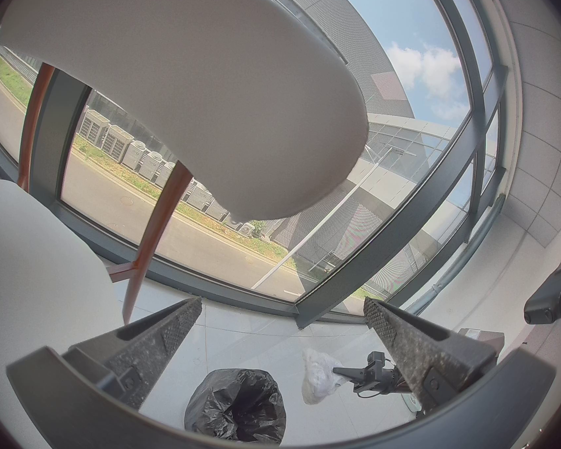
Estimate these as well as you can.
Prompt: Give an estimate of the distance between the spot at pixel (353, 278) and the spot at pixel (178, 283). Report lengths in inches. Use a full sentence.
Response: Measured point to point, the spot at pixel (353, 278) and the spot at pixel (178, 283) are 36.3 inches apart.

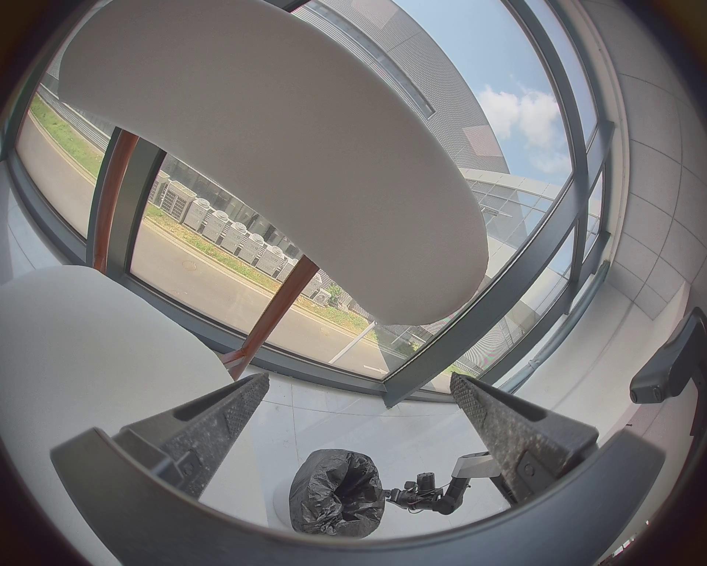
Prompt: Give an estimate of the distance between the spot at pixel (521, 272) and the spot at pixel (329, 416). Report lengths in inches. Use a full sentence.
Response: Measured point to point, the spot at pixel (521, 272) and the spot at pixel (329, 416) are 48.3 inches apart.

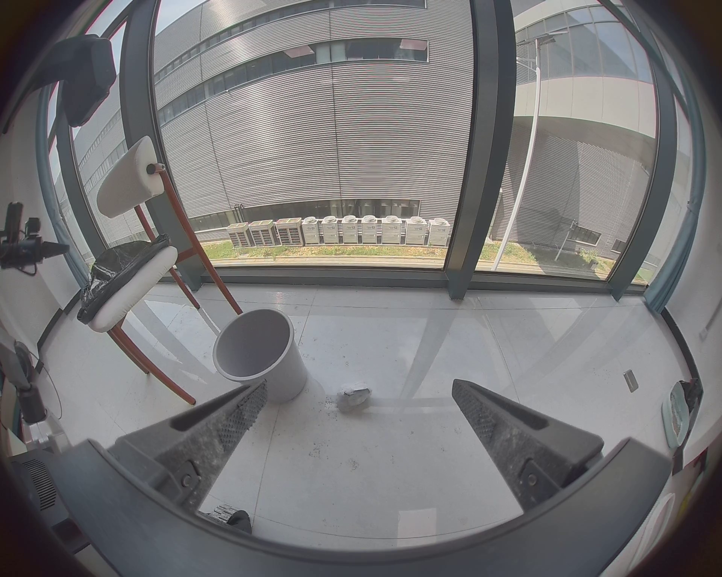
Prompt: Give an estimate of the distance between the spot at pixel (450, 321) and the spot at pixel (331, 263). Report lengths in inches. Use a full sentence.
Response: Measured point to point, the spot at pixel (450, 321) and the spot at pixel (331, 263) are 25.0 inches apart.

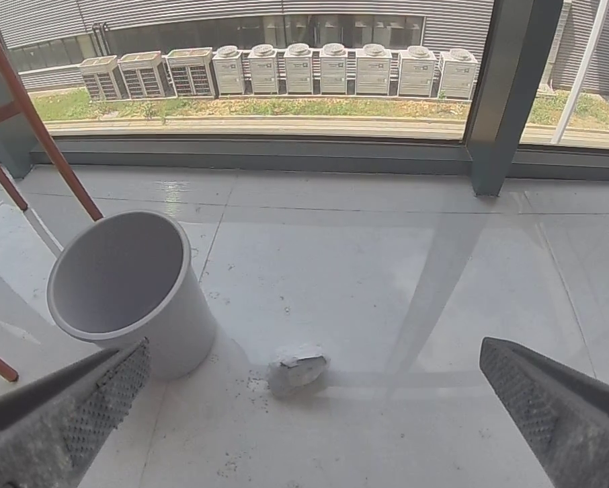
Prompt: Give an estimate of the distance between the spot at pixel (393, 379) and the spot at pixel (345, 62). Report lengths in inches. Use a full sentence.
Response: Measured point to point, the spot at pixel (393, 379) and the spot at pixel (345, 62) are 27.9 inches apart.

